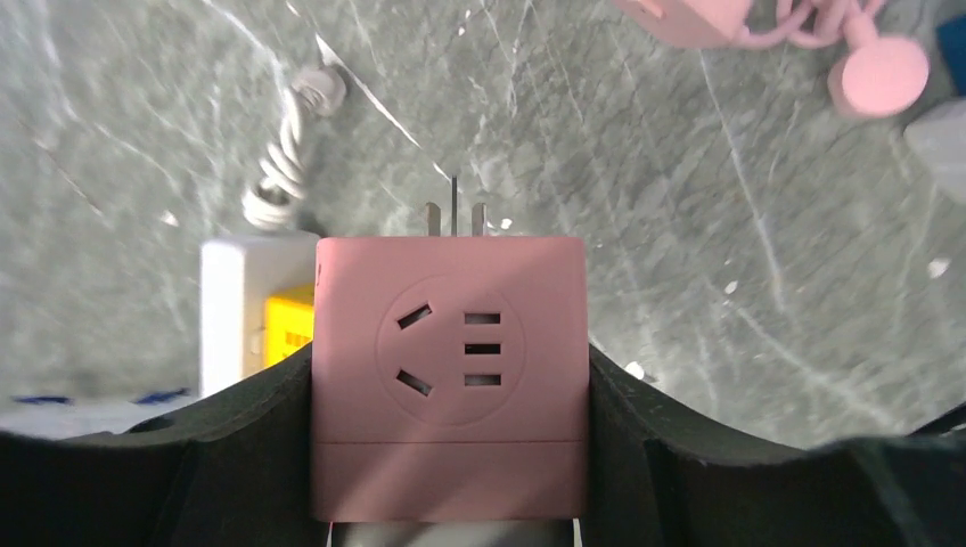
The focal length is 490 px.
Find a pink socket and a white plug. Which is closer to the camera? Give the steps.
Pink socket: at (451, 369), depth ≈ 10.3 cm
White plug: at (253, 264), depth ≈ 28.1 cm
Depths: 10.3 < 28.1
Closer to the camera: pink socket
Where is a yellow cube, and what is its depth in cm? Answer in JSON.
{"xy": [289, 307], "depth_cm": 29.1}
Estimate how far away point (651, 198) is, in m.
0.297
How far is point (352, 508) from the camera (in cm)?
10.0
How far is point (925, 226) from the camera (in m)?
0.269
